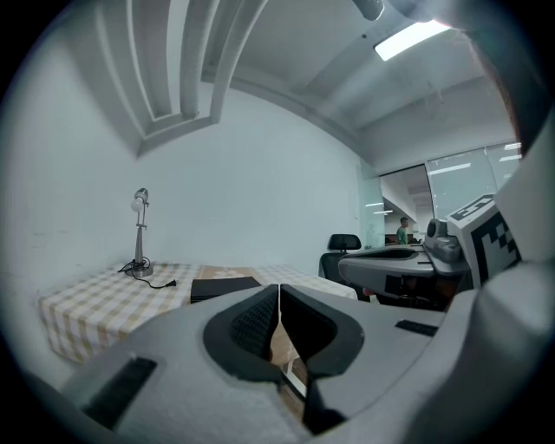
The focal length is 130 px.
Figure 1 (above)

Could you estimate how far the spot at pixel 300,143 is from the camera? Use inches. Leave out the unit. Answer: 49.6
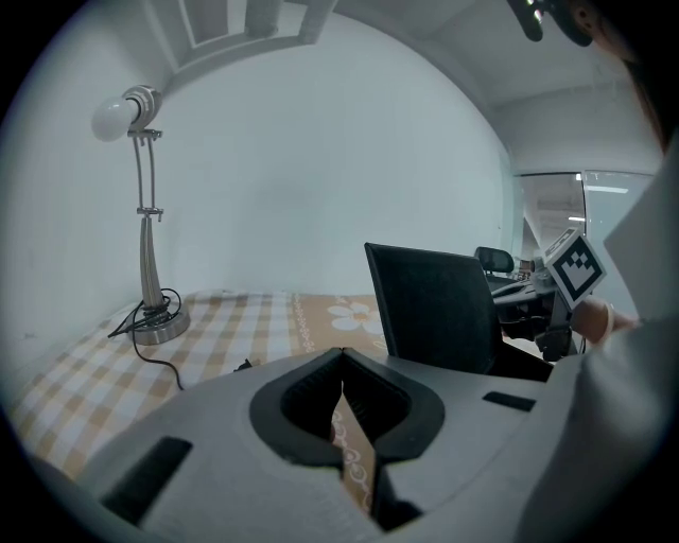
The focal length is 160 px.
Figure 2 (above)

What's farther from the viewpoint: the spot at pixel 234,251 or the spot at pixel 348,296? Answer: spot at pixel 348,296
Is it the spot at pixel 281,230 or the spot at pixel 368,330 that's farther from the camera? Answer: spot at pixel 281,230
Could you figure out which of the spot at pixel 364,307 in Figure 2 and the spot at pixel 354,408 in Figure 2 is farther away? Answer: spot at pixel 364,307 in Figure 2
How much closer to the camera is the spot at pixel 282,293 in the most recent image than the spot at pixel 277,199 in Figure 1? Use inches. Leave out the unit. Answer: 23.0
